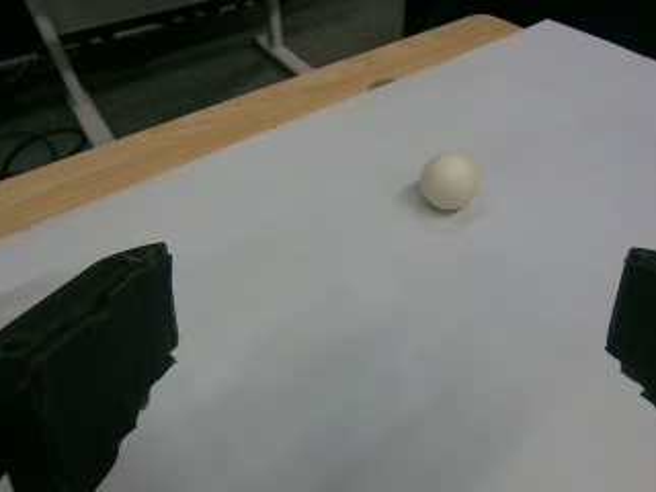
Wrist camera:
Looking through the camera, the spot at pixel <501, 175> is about 34.3 centimeters away.
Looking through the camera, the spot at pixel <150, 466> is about 20.8 centimeters away.
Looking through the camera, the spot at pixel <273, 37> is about 176.4 centimeters away.
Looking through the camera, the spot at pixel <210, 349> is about 24.8 centimeters away.
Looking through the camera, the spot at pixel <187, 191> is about 33.7 centimeters away.
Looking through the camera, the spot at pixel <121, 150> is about 40.6 centimeters away.
